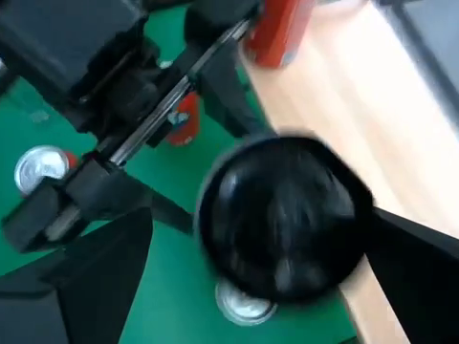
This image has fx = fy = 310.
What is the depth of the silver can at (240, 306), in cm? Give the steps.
True size ~ 5.6 cm
Edge pixels: (215, 294), (267, 319)
Size in pixels = sqrt((267 - 215)**2 + (319 - 294)**2) = 58 px
Distance from the camera = focal length * true size / size in pixels = 310 * 5.6 / 58 = 29.9 cm
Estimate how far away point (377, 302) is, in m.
0.29
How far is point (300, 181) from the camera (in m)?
0.09
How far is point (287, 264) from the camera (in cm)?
9.2
